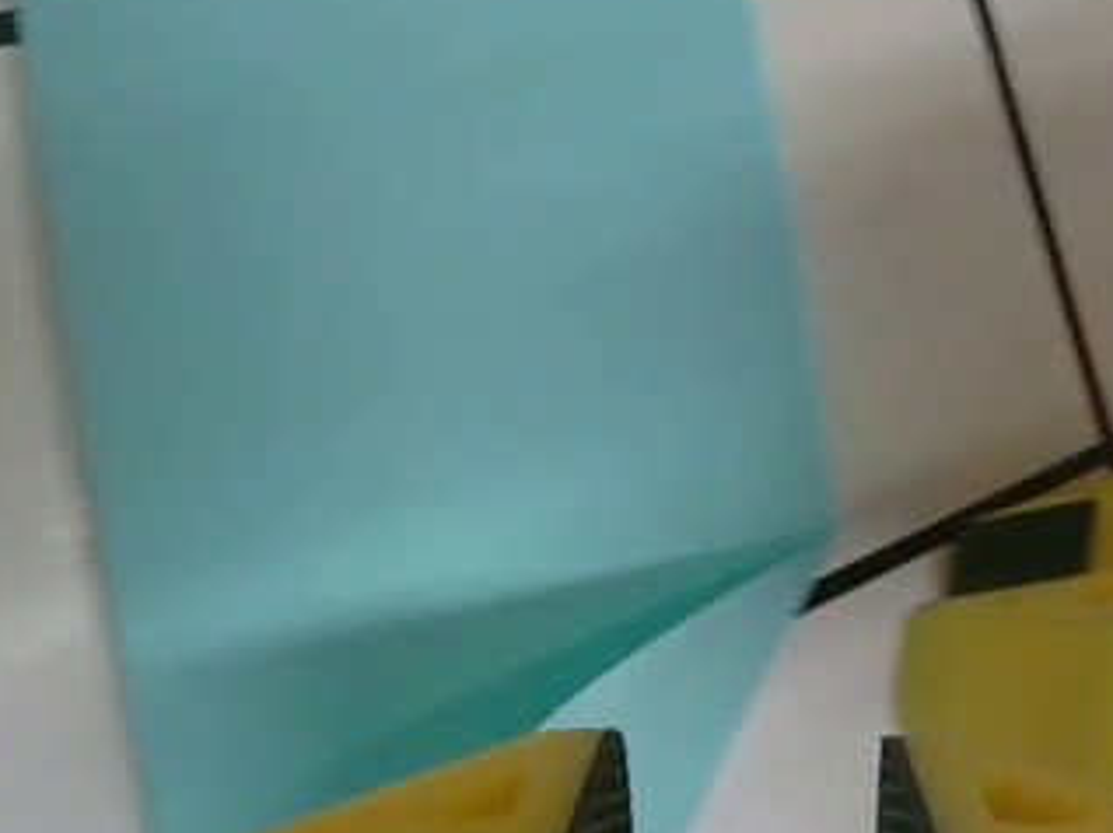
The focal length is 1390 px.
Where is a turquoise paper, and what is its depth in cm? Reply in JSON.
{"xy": [428, 239], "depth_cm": 17.8}
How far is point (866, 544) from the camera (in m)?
0.208
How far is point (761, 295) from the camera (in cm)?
20.3
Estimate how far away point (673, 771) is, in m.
0.187
